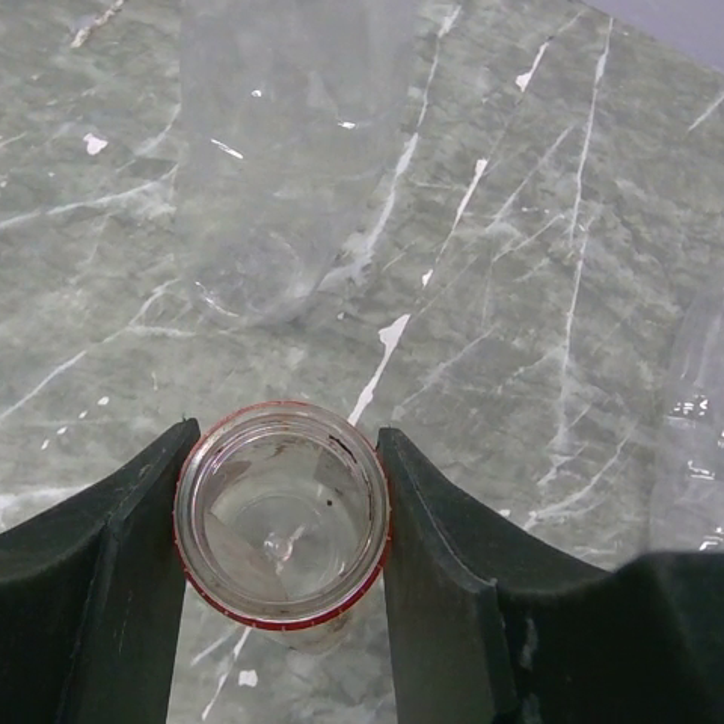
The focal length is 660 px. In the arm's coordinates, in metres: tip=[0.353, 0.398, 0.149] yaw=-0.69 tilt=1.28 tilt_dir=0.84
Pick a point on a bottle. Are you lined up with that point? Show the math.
Bottle: pixel (294, 64)
Going straight down, the gripper lands at: (288, 441)
Error right in the picture ≈ 0.010 m
Error up in the picture ≈ 0.258 m
Picture right, in the arm's axes = (cos(yaw), sin(yaw)) = (cos(-0.69), sin(-0.69)) = (0.771, -0.637)
Picture up, in the arm's axes = (-sin(yaw), cos(yaw)) = (0.637, 0.771)
Move = error right · picture right + error up · picture up = 0.010 · (0.771, -0.637) + 0.258 · (0.637, 0.771) = (0.172, 0.193) m
Target = tip + move = (0.353, 0.398) + (0.172, 0.193) = (0.525, 0.591) m
Distance to move = √(0.172² + 0.193²) = 0.259 m
Lined up (within 0.02 m)? 0.259 ≥ 0.02, so no
